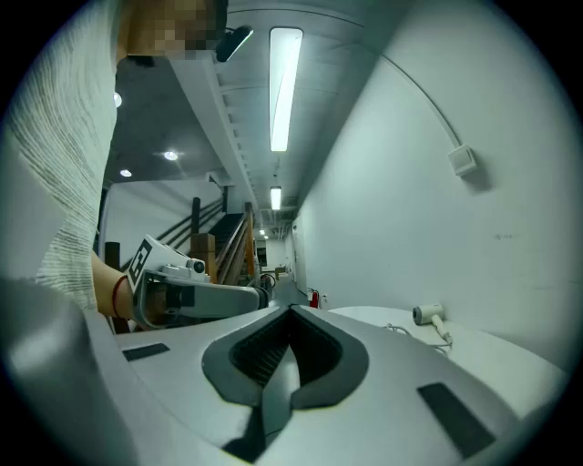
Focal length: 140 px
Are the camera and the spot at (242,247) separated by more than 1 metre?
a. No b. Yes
b. Yes
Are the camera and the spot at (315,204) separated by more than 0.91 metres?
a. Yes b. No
a. Yes
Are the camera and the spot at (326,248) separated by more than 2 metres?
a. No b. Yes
a. No
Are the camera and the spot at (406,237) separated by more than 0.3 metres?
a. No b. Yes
b. Yes
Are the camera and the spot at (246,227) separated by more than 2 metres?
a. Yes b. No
a. Yes
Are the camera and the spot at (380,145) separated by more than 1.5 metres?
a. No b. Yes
a. No
